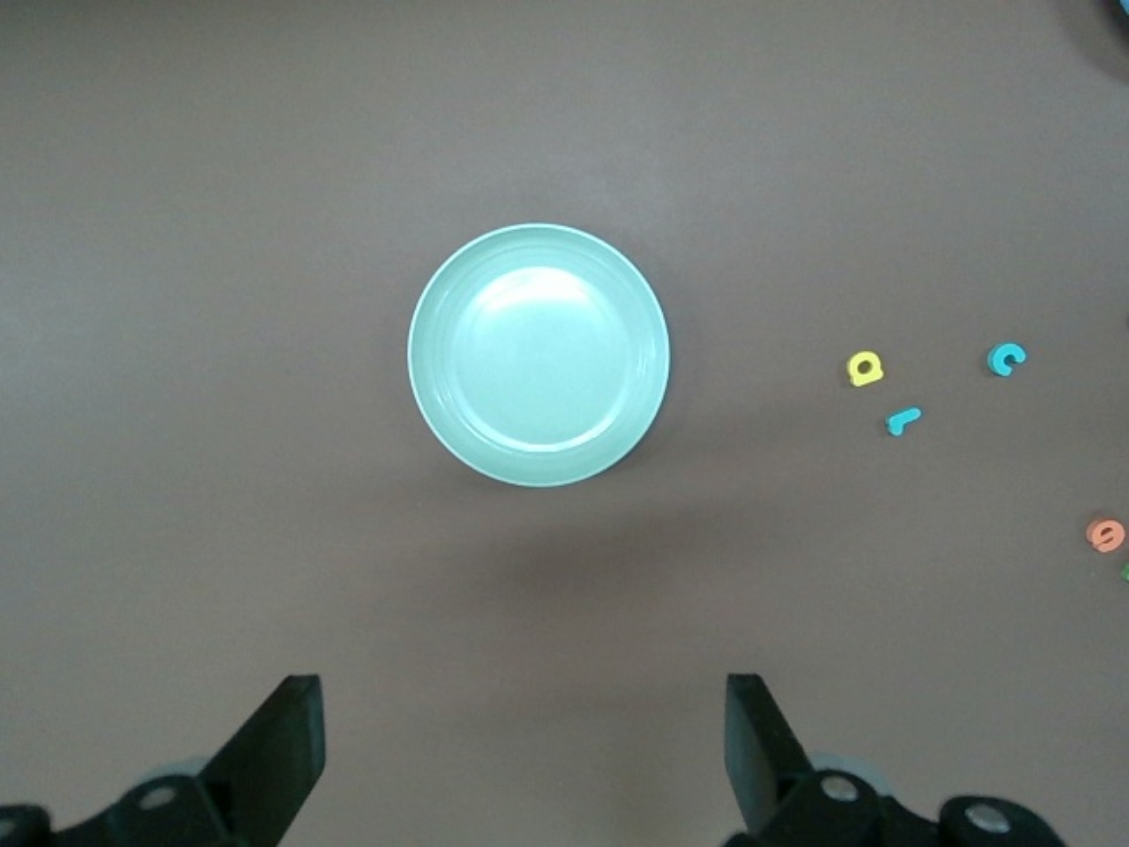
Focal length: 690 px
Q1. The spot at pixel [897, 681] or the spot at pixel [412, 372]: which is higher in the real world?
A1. It's the spot at pixel [412, 372].

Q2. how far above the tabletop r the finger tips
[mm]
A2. I'd estimate 391 mm.

